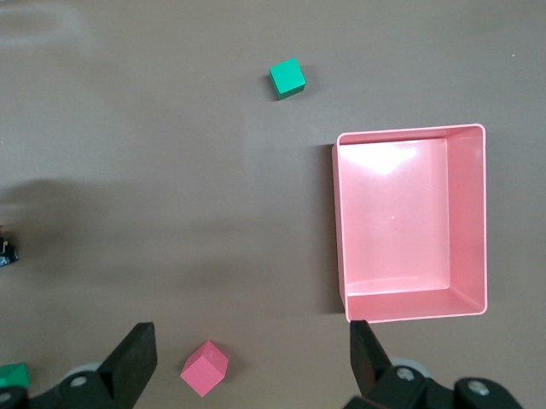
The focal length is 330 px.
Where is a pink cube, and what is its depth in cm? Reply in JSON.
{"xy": [206, 366], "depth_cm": 60.3}
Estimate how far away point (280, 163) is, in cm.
63.0
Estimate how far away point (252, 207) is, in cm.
63.7
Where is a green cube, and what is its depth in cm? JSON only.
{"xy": [287, 77], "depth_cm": 57.5}
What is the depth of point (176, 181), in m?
0.632
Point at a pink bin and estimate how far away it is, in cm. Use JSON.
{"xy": [410, 185], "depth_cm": 63.1}
